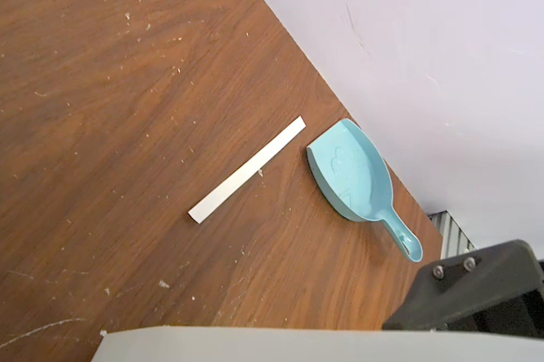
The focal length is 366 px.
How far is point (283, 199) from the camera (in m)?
0.42
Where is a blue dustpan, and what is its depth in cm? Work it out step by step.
Pixel: (354, 174)
Opposite edges: (324, 132), (405, 257)
Size in pixels = √((405 − 324)² + (257 − 132)²) = 149 px
Physical size ≈ 20.0 cm
Depth = focal length × physical size / size in pixels = 366 × 20.0 / 149 = 49.1 cm
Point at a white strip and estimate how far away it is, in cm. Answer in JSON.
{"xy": [247, 171], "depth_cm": 40.2}
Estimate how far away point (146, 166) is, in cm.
33.0
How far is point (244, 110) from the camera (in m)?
0.43
